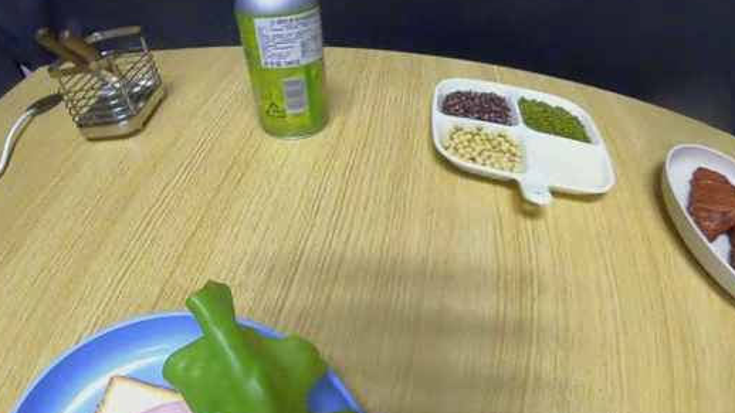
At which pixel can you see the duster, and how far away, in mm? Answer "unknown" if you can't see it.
unknown

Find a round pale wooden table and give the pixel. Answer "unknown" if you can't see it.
(481, 315)

